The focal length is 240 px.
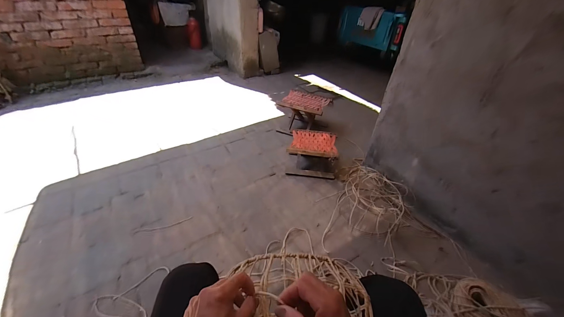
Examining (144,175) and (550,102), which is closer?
(550,102)

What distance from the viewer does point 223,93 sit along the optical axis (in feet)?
7.785

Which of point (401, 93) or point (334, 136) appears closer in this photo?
point (401, 93)

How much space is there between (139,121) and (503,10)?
2095 mm

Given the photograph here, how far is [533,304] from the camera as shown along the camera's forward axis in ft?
3.095

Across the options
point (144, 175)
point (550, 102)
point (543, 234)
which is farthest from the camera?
point (144, 175)

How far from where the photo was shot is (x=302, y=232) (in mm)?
1111

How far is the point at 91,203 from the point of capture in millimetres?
1160

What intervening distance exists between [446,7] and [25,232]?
1908mm

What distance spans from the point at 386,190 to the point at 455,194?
33.3 cm

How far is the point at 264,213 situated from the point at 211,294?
870mm

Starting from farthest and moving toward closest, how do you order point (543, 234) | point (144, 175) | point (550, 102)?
point (144, 175) → point (543, 234) → point (550, 102)

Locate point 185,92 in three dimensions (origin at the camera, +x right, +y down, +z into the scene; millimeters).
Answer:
(-952, -647, 2366)

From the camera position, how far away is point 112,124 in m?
1.773

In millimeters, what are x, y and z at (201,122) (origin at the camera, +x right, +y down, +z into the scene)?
(-651, -291, 1929)

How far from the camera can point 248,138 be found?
170.7 cm

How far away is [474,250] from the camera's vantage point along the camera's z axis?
1.088m

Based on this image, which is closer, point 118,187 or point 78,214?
point 78,214

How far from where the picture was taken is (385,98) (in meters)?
1.216

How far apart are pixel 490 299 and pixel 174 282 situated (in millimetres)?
1034

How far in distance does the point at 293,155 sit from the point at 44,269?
4.024 feet

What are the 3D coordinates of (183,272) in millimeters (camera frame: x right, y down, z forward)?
(-197, 229, 481)

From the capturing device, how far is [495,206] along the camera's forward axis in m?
0.958
